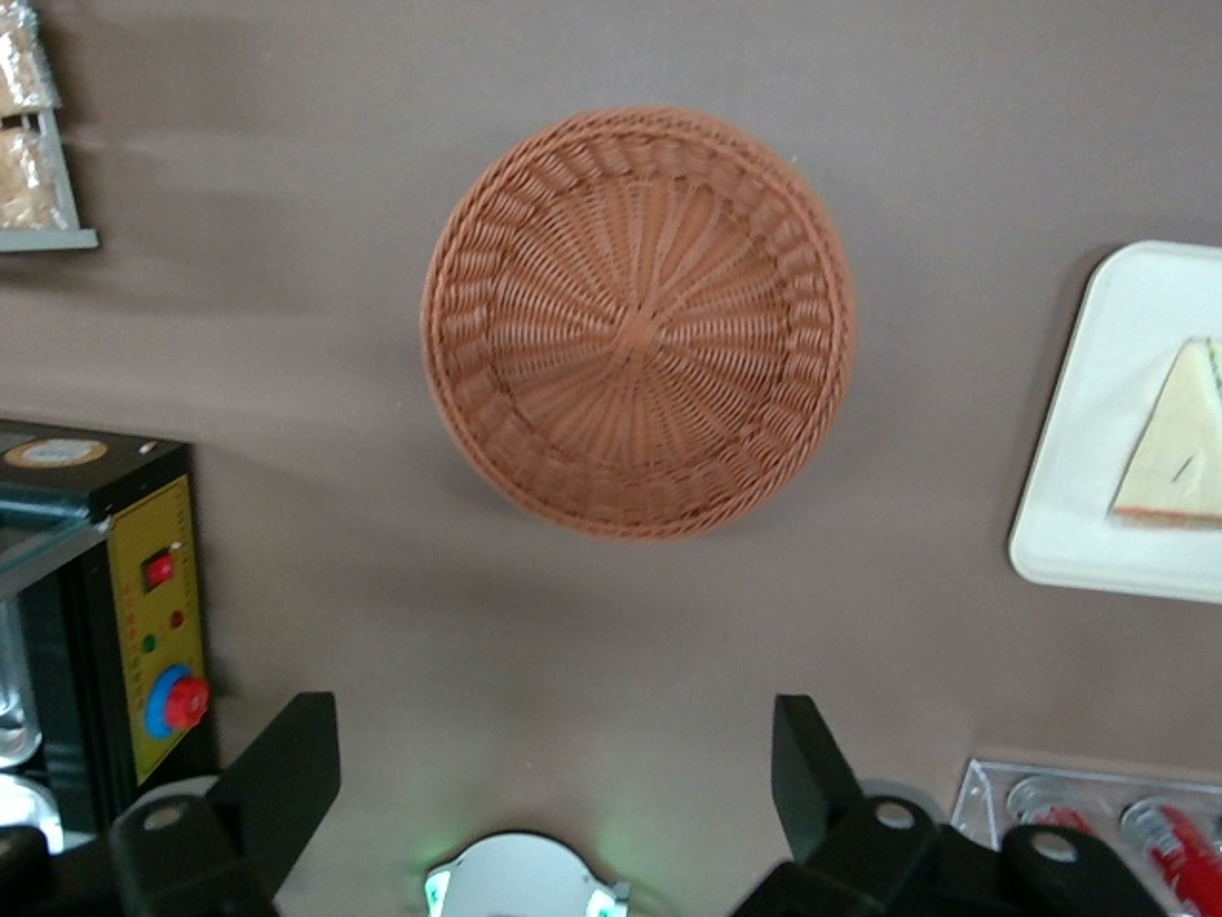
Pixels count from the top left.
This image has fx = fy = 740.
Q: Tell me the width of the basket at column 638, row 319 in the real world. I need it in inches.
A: About 11.4 inches across.
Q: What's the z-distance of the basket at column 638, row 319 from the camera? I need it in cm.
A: Depth: 53.9 centimeters.
